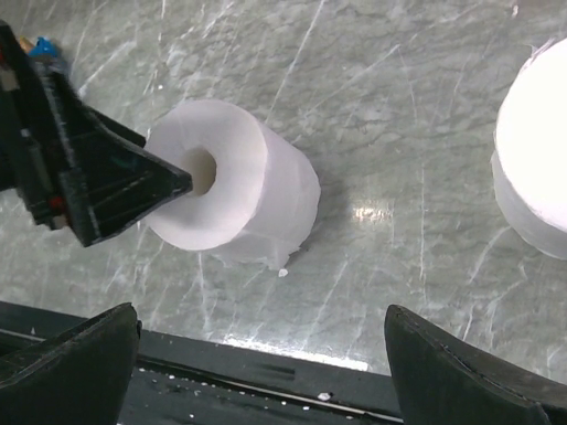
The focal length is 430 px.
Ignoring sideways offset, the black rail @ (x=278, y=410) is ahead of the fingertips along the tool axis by 6.1 cm.
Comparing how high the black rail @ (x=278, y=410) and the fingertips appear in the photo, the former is lower.
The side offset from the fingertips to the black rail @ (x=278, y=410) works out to 0.7 cm to the right.
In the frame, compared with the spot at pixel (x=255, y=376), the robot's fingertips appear higher.
